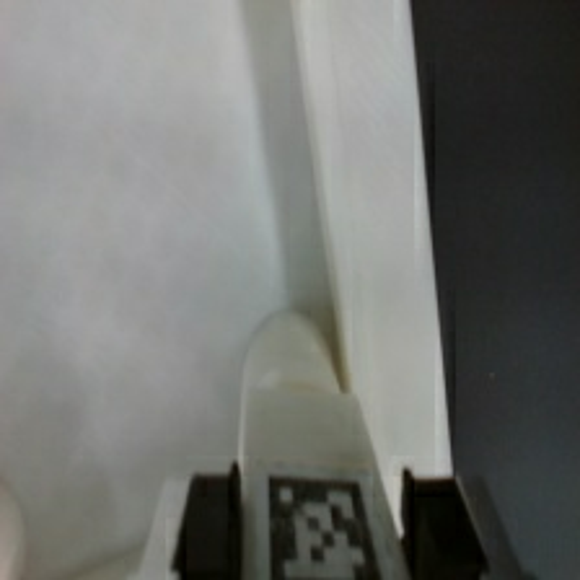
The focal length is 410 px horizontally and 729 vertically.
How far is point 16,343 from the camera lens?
5.37 inches

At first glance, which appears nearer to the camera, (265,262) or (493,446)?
(265,262)

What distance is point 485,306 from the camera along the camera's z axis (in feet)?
0.490

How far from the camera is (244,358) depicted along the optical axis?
0.142 m

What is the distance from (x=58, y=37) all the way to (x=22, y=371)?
64 mm

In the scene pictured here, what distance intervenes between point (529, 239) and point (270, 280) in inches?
3.65

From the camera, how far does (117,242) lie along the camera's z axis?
133 millimetres

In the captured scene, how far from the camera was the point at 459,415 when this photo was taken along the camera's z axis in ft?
0.510

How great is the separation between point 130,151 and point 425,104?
96 millimetres

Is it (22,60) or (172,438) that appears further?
(172,438)

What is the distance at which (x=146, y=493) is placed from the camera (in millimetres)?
148

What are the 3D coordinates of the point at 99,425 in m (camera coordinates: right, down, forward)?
(-0.068, 0.028, 0.143)

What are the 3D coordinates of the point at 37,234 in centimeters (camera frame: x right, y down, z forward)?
(-8.2, -0.9, 13.1)

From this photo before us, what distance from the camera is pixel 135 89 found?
12.6cm

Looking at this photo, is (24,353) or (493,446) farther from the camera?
(493,446)

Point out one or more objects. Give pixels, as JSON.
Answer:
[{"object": "leg", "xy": [314, 441]}]

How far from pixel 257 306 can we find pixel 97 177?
0.183ft

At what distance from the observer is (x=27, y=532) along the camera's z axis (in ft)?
0.483
